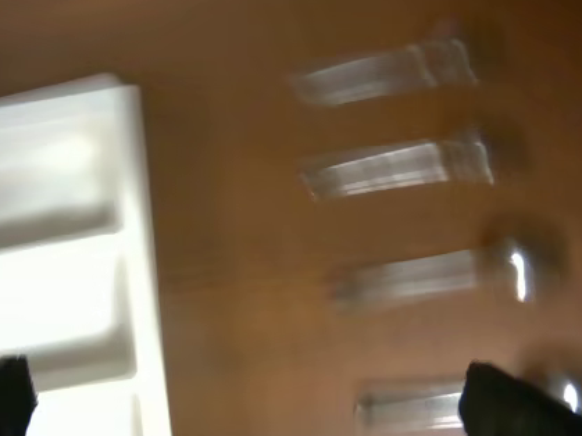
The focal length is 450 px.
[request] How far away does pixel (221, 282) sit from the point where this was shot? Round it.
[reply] 35 centimetres
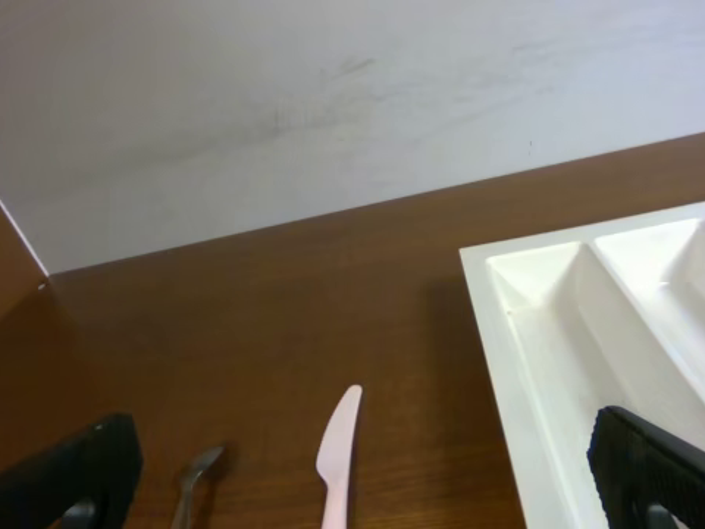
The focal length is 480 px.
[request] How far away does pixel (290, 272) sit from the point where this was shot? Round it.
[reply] 52 centimetres
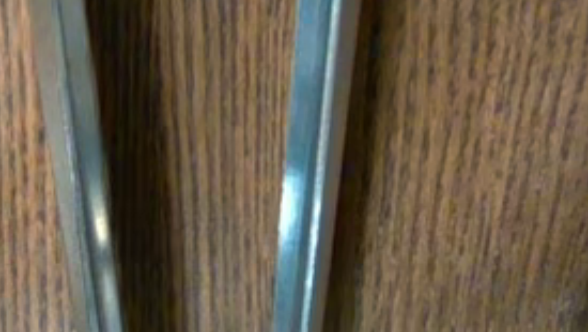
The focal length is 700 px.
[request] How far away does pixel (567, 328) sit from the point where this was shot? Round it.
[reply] 11 centimetres
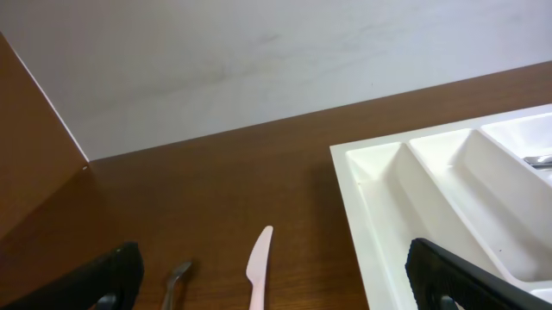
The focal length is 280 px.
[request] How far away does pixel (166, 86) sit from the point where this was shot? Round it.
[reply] 58 centimetres
